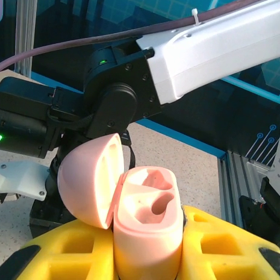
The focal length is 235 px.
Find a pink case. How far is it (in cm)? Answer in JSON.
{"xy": [149, 225], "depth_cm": 6.1}
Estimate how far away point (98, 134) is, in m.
0.215
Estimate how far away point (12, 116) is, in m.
0.212
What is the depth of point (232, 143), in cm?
74.6
